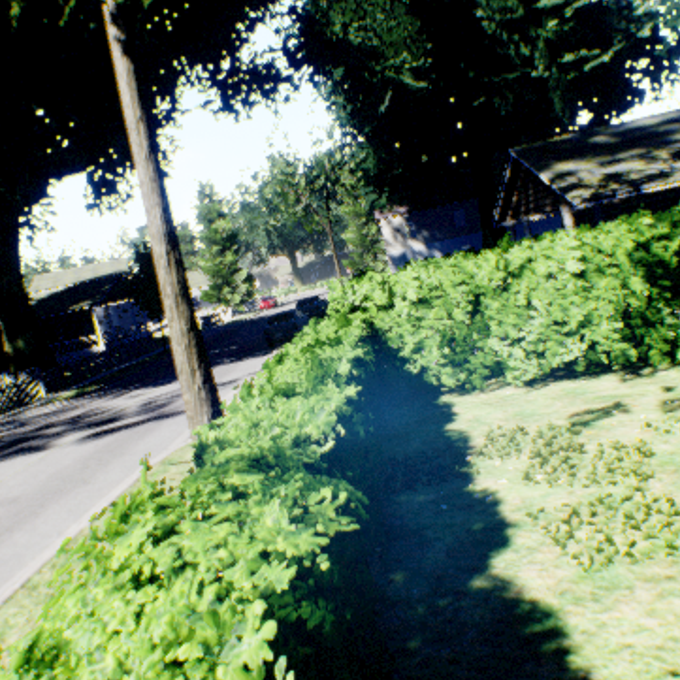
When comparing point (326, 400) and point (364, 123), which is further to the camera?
point (364, 123)

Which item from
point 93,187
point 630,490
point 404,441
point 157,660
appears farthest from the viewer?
point 93,187

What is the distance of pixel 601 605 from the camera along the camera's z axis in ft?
17.5

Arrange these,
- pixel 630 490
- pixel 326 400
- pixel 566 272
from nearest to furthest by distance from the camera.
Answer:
1. pixel 326 400
2. pixel 630 490
3. pixel 566 272

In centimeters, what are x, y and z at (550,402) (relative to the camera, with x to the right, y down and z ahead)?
(397, 118, 1151)

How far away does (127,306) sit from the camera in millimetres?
72993

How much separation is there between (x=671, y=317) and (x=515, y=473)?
539 cm

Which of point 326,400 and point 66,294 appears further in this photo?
point 66,294

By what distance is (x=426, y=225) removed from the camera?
60089mm

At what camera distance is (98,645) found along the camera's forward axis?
2.14 meters

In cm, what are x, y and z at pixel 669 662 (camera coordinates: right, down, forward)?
(243, 239, 453)

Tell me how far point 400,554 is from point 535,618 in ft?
6.26

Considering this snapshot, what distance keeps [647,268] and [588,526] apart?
22.0 ft

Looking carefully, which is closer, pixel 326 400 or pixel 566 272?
pixel 326 400

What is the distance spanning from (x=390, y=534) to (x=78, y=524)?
6.09 m

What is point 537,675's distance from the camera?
466 centimetres

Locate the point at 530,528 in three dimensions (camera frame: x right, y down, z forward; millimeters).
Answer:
(2159, 2148, 6928)

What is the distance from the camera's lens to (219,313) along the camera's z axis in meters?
64.7

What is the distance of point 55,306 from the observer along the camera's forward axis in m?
50.5

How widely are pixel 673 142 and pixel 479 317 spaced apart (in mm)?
8991

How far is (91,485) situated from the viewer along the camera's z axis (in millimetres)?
12567

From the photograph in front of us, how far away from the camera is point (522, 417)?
10971mm

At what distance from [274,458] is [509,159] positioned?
18.9 meters
